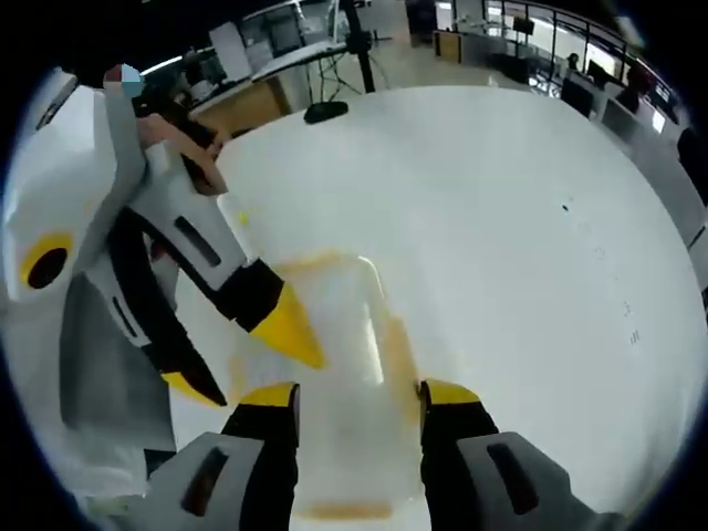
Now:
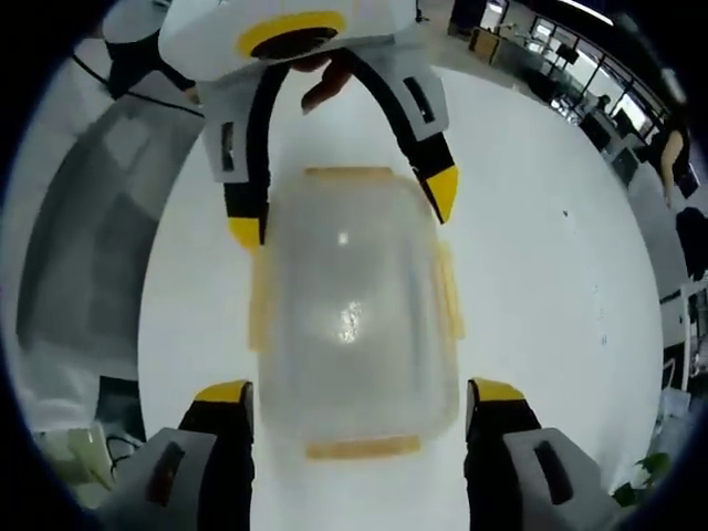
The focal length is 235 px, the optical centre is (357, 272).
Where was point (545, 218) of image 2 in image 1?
[543, 224]
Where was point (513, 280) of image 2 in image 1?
[512, 314]
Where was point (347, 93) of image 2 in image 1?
[313, 152]
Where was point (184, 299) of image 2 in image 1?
hidden
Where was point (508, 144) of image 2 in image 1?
[486, 152]
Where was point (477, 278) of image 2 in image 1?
[467, 325]
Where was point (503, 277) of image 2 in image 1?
[500, 314]
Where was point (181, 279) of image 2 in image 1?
hidden
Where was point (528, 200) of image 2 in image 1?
[519, 211]
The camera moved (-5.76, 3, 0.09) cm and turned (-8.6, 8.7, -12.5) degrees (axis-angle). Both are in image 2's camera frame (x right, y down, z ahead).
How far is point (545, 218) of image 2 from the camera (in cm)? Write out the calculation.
Same point in image 1: (543, 224)
Lens distortion: too large to triangulate
Estimated depth: about 24.7 cm
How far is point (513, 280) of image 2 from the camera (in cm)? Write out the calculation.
Same point in image 1: (512, 314)
Lens distortion: too large to triangulate
Estimated depth: about 21.1 cm
